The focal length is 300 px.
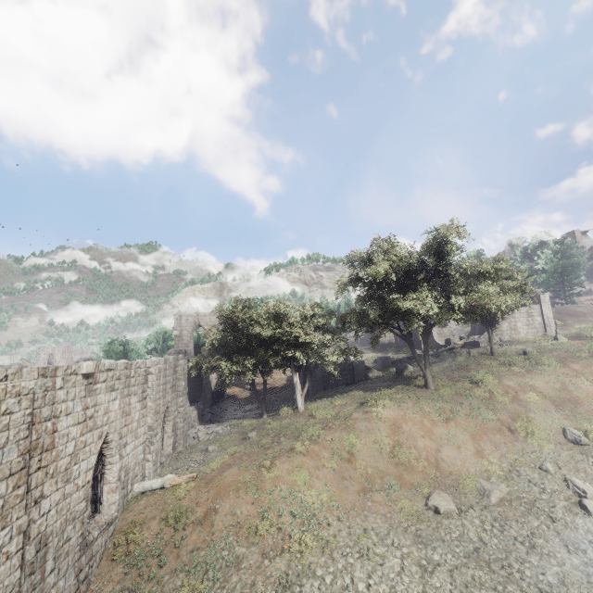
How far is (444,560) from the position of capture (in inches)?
423

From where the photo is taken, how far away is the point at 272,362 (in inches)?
947

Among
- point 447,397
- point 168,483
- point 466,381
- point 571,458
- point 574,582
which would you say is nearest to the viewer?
point 574,582

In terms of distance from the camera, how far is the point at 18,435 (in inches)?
287

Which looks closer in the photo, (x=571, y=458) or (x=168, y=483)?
(x=168, y=483)

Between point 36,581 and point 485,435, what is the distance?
20.2 m

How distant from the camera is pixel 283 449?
51.2ft

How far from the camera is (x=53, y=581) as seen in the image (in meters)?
8.39

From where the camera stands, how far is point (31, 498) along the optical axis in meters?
7.88

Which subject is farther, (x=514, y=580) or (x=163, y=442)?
(x=163, y=442)

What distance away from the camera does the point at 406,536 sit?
1161 cm

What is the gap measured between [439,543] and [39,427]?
14345 mm

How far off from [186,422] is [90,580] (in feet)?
39.3

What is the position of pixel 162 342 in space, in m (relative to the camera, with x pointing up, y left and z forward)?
(-7.25, 21.17, 46.88)

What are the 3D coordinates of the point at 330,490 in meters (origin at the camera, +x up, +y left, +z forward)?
(-8.68, -1.51, 13.27)

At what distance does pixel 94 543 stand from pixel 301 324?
1716cm

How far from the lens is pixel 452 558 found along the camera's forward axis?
1079cm

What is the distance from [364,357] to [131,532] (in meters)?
42.5

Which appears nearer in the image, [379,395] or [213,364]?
[379,395]

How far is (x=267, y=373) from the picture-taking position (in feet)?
77.8

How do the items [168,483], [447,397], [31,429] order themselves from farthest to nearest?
[447,397] > [168,483] > [31,429]

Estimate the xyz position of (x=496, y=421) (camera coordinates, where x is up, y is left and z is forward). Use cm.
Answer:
(-760, -1217, 1808)

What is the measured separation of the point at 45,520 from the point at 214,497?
6107 mm
